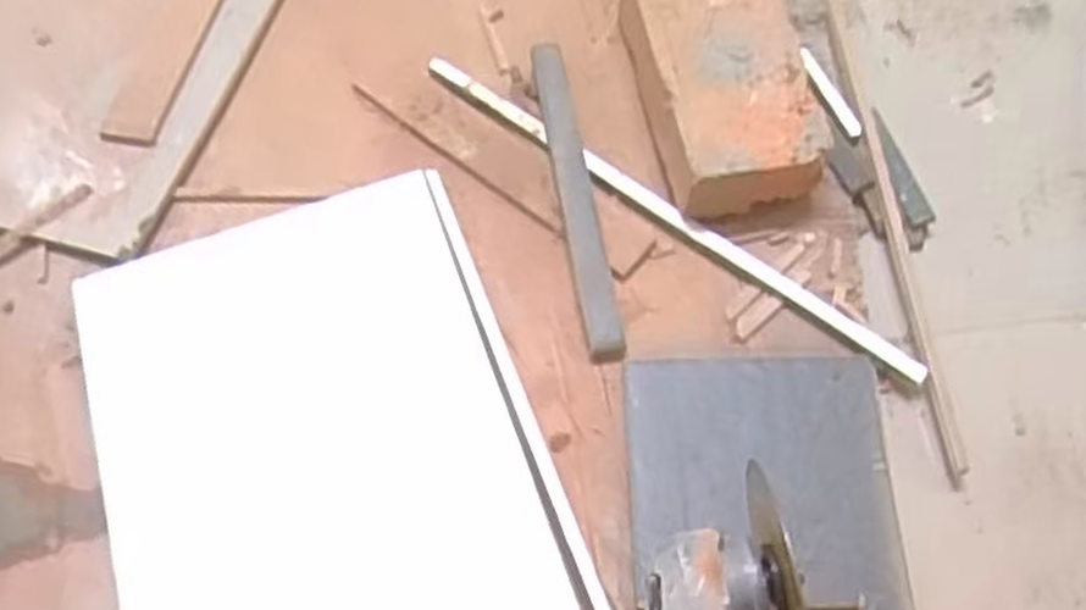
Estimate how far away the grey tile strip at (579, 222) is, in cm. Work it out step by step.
Opposite edges: (543, 44), (609, 362)
Actual size ≈ 21.7 cm
Size in the image = √((609 − 543)² + (362 − 44)²) = 325 px
Focal length ≈ 980 px
Distance from the camera = focal length × actual size / size in the image = 980 × 21.7 / 325 = 65.4 cm
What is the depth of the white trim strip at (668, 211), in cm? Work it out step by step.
Opposite edges: (430, 64), (925, 378)
Actual size ≈ 39.0 cm
Size in the image = √((925 − 430)² + (378 − 64)²) = 586 px
Distance from the camera = focal length × actual size / size in the image = 980 × 39.0 / 586 = 65.2 cm
